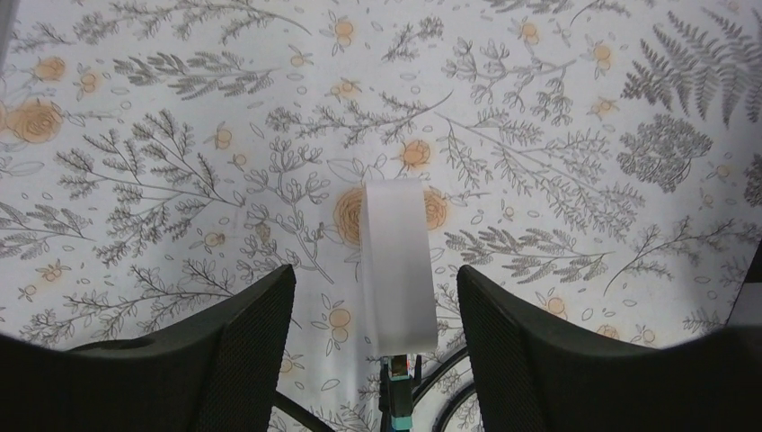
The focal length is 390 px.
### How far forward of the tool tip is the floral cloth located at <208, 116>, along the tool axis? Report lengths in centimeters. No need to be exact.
14 centimeters

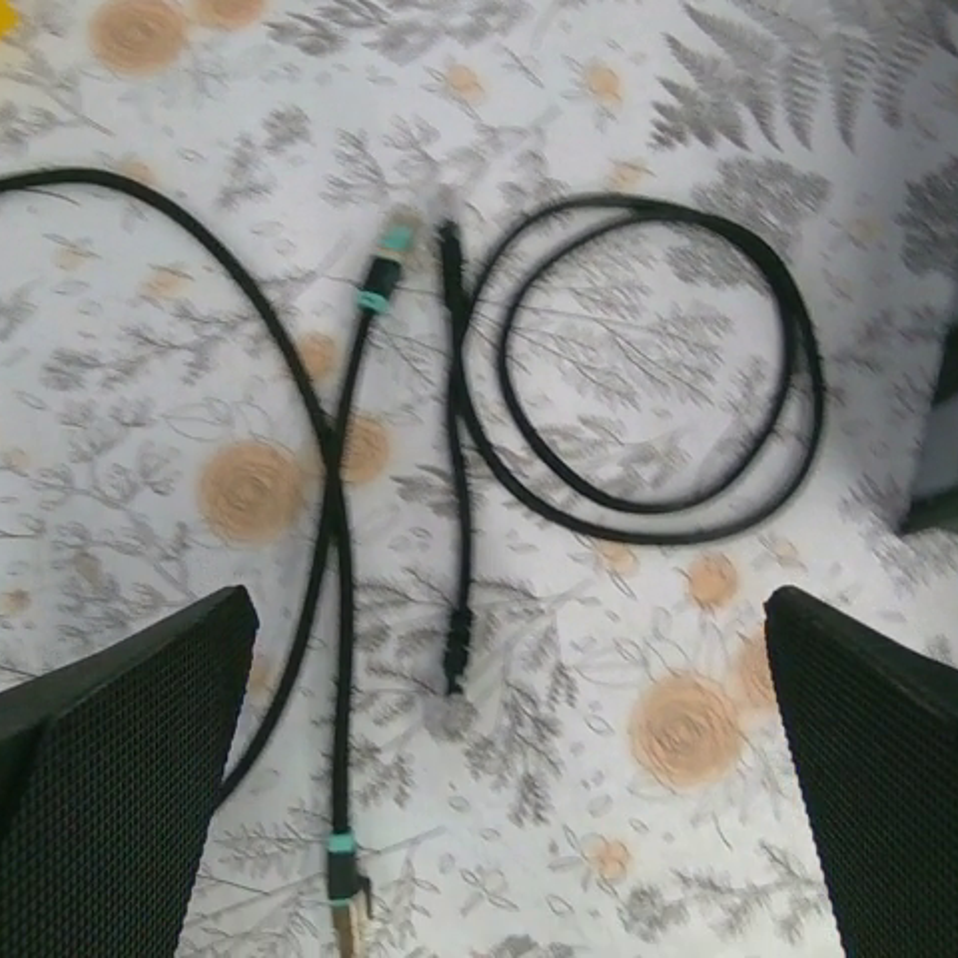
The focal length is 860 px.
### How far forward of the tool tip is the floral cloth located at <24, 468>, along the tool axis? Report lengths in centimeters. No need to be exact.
13 centimeters

